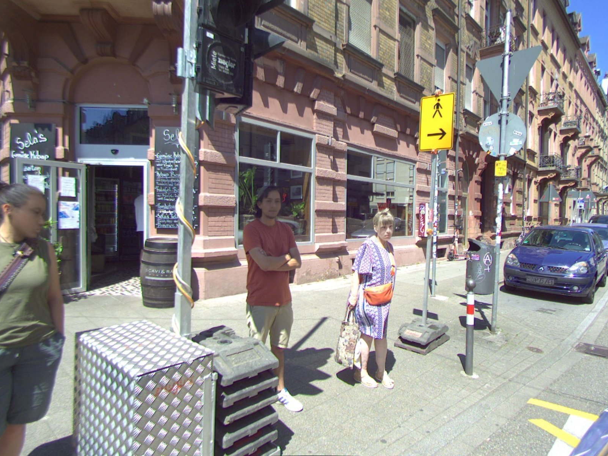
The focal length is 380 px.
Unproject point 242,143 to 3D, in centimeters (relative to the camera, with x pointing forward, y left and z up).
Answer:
(1259, 204, 270)

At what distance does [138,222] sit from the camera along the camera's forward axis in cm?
641

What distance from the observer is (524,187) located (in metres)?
19.4

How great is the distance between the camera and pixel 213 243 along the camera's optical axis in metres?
6.36

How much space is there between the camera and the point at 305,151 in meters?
8.04

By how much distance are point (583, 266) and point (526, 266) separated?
40.9 inches

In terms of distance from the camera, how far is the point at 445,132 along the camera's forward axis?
4.18 meters

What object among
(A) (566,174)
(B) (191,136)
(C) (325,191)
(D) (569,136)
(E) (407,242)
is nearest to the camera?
(B) (191,136)

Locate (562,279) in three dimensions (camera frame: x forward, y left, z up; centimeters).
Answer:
(684, -477, -92)

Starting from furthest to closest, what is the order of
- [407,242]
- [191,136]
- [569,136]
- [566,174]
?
[569,136], [566,174], [407,242], [191,136]

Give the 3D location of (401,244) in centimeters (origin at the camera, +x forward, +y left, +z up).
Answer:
(1085, -282, -47)

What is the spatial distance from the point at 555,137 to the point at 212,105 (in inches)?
1099

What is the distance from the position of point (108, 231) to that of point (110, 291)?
3732mm

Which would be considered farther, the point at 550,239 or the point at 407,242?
the point at 407,242

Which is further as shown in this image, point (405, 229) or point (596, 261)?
point (405, 229)

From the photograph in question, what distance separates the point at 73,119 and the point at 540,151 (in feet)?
75.5

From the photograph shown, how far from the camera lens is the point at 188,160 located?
6.05 m

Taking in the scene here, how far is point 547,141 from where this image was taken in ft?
73.2

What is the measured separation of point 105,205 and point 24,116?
11.8ft

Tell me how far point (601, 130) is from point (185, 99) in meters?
47.7

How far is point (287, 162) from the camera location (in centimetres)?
752

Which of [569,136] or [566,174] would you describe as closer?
[566,174]

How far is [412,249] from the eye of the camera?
439 inches
